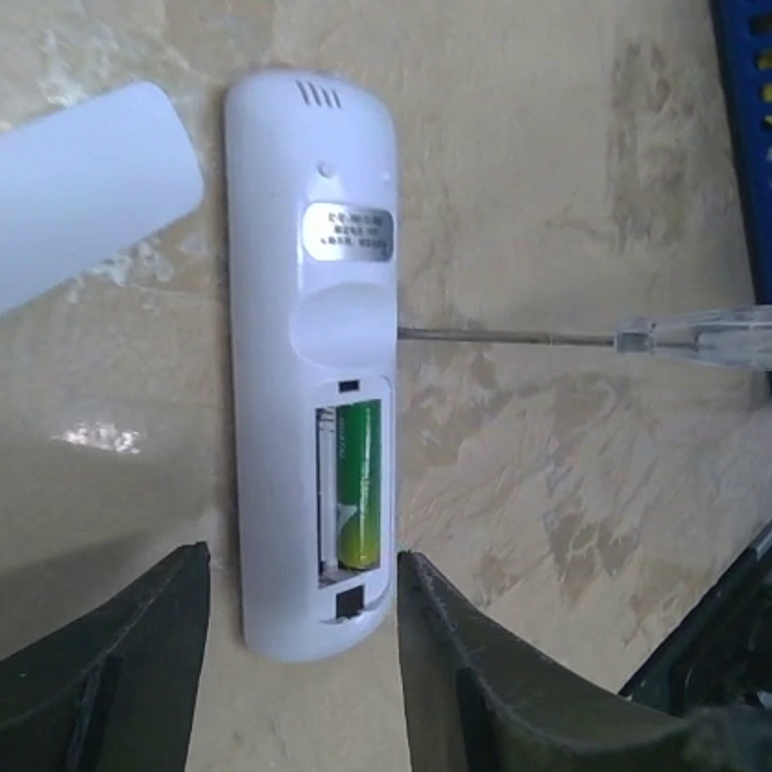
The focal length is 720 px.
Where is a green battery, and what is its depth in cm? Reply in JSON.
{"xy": [359, 420], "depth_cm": 17.6}
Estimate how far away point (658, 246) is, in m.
0.31
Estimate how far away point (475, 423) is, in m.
0.24
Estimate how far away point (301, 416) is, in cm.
16.7
